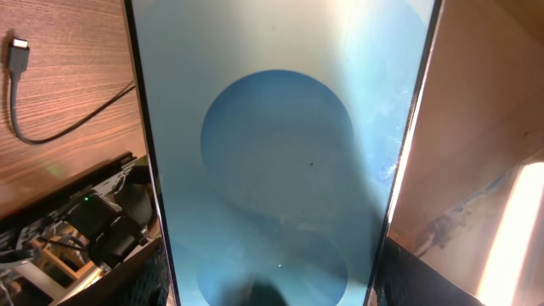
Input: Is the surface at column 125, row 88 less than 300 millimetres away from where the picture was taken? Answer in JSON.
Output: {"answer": false}
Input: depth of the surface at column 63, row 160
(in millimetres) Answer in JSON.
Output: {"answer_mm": 391}
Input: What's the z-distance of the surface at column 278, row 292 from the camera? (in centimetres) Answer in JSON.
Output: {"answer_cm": 10.0}
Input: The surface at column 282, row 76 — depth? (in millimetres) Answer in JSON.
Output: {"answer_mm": 71}
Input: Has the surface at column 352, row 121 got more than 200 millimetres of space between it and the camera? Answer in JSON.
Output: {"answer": false}
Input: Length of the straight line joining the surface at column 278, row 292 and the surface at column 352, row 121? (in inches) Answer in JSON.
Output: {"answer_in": 2.7}
